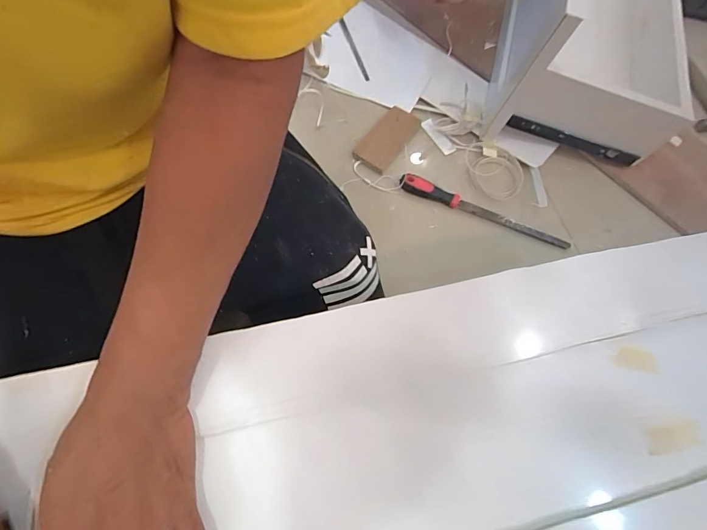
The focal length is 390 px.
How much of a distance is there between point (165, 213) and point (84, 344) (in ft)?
0.764

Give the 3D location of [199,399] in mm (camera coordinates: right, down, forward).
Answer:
(-114, 100, 294)

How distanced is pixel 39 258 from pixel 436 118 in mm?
661

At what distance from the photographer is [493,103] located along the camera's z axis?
705 millimetres

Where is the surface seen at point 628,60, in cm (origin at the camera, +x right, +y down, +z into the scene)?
(57.0, -42.5, 81.9)

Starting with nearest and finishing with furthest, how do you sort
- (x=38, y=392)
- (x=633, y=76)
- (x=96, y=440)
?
1. (x=96, y=440)
2. (x=38, y=392)
3. (x=633, y=76)

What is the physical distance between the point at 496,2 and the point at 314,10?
2.923 ft

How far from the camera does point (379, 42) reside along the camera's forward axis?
83.3 centimetres

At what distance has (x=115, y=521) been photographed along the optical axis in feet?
0.747

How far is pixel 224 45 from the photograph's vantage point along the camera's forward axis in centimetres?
20.6

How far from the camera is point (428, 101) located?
77.6 centimetres

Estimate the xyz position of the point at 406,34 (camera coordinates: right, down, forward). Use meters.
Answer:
(0.114, -0.499, 0.856)

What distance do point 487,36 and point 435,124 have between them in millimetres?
281

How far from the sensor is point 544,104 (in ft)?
2.239

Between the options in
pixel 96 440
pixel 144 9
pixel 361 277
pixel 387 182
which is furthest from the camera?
pixel 387 182

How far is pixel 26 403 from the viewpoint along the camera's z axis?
11.33 inches

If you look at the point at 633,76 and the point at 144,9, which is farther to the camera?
the point at 633,76

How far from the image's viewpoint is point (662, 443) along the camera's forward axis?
0.986ft

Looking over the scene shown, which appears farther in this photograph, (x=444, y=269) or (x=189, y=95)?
(x=444, y=269)

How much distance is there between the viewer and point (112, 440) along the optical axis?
24.2cm

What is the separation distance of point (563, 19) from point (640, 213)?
0.352 meters

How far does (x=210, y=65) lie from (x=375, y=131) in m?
0.560
